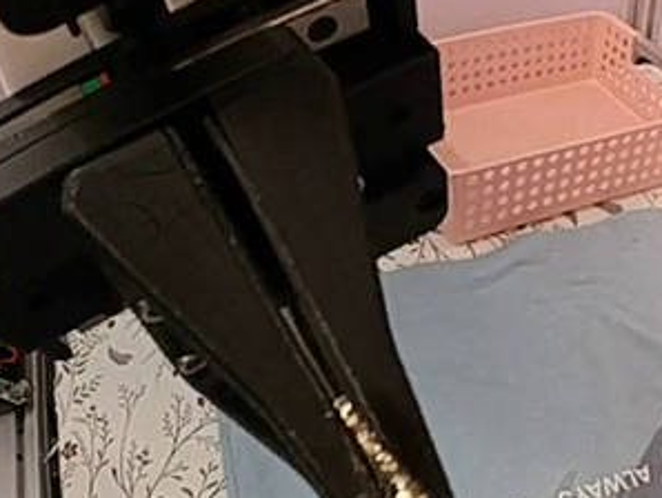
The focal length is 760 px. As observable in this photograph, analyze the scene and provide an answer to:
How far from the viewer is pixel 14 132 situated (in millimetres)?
121

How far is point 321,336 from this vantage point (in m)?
0.108

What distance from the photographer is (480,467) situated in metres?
0.474

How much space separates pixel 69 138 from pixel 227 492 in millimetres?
399

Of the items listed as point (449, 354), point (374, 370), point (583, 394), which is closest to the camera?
point (374, 370)

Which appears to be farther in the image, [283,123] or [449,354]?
[449,354]

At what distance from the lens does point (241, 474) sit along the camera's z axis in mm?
487

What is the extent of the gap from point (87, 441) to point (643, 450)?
0.392 m

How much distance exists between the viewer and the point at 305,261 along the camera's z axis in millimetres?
110

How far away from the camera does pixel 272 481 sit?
481 mm

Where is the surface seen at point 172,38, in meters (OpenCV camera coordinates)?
(-0.028, -0.038, 0.131)

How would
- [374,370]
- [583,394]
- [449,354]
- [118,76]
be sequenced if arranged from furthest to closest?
[449,354] → [583,394] → [118,76] → [374,370]

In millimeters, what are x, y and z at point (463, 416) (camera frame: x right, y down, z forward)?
(91, 113, 504)

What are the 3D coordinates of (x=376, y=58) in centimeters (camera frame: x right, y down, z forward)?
(0.9, -3.7, 14.6)

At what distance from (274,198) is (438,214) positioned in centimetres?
7.2

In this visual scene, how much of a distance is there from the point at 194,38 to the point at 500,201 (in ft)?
1.664

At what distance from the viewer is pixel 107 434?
0.524m

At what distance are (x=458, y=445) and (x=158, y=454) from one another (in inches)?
8.16

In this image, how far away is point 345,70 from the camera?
0.145m

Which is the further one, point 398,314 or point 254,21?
point 398,314

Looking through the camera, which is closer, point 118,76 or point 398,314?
point 118,76

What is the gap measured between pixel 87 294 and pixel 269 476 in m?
0.363

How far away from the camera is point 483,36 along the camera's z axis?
28.99 inches
